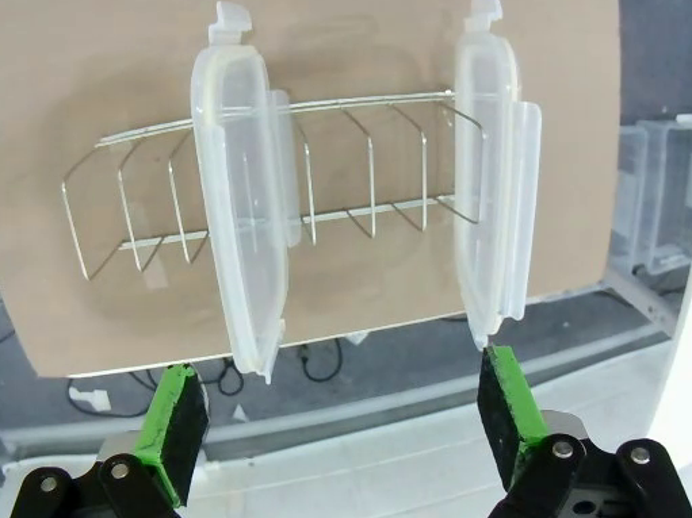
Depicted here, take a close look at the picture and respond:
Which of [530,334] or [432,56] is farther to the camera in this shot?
[530,334]

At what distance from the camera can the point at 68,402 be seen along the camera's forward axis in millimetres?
1452

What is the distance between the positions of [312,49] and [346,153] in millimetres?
86

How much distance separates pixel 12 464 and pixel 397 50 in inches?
75.91

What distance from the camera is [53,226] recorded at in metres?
0.359

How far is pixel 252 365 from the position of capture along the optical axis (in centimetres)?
25.8

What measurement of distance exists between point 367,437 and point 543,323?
29.72 inches

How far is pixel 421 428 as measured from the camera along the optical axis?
160.9cm

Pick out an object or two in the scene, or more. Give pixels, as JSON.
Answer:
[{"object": "wire rack", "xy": [352, 214]}]

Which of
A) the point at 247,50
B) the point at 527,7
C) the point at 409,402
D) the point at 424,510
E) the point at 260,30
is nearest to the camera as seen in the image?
the point at 247,50

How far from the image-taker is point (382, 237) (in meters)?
0.417

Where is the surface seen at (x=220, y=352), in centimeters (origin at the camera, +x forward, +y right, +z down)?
(43.5, -11.5, 8.5)

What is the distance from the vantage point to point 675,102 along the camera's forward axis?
1.398 m

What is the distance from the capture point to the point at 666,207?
154.8 centimetres

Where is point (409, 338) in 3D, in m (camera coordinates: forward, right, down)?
(1.602, 0.210, 0.264)

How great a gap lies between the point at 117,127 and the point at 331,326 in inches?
9.89

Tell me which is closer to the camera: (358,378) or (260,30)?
(260,30)

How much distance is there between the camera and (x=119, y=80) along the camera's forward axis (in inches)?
12.82
